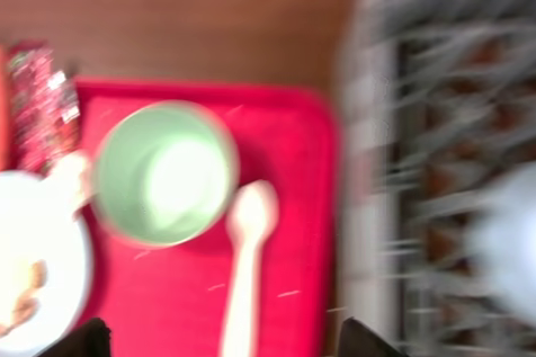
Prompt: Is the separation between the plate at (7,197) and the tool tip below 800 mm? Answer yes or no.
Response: Yes.

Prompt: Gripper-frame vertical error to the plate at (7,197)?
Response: Down by 76 mm.

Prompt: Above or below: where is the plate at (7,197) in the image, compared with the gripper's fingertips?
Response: Above.

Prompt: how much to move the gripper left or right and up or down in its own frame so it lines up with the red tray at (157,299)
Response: Left by 62 mm, down by 150 mm.

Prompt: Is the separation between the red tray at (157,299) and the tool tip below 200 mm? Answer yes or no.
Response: No.

